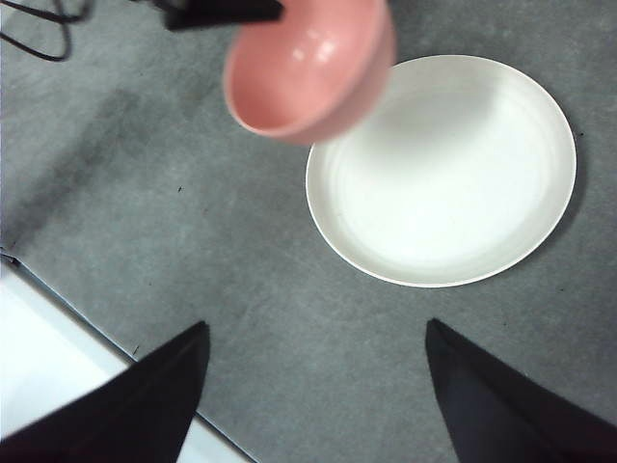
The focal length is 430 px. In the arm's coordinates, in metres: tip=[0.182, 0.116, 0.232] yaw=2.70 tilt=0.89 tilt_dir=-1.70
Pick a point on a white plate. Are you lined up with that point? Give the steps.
White plate: pixel (450, 182)
Where the gripper would land if lowered vertically: (422, 400)
Error right in the image ≈ 0.039 m
Error up in the image ≈ 0.161 m
Image right, in the arm's axes = (cos(yaw), sin(yaw)) = (cos(2.70), sin(2.70)) = (-0.904, 0.427)
Image up, in the arm's axes = (-sin(yaw), cos(yaw)) = (-0.427, -0.904)
Move = error right · image right + error up · image up = 0.039 · (-0.904, 0.427) + 0.161 · (-0.427, -0.904) = (-0.104, -0.129) m
New position = tip + move = (0.182, 0.116) + (-0.104, -0.129) = (0.078, -0.013) m
Length of the move = √((-0.104)² + (-0.129)²) = 0.166 m
Lined up (within 0.02 m)? 0.166 ≥ 0.02, so no
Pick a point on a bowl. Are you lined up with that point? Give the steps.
Bowl: pixel (307, 72)
Where the gripper would land if lowered vertically: (422, 400)
Error right in the image ≈ -0.056 m
Error up in the image ≈ 0.238 m
Image right, in the arm's axes = (cos(yaw), sin(yaw)) = (cos(2.70), sin(2.70)) = (-0.904, 0.427)
Image up, in the arm's axes = (-sin(yaw), cos(yaw)) = (-0.427, -0.904)
Move = error right · image right + error up · image up = -0.056 · (-0.904, 0.427) + 0.238 · (-0.427, -0.904) = (-0.051, -0.239) m
New position = tip + move = (0.182, 0.116) + (-0.051, -0.239) = (0.131, -0.123) m
Length of the move = √((-0.051)² + (-0.239)²) = 0.244 m
Lined up (within 0.02 m)? 0.244 ≥ 0.02, so no
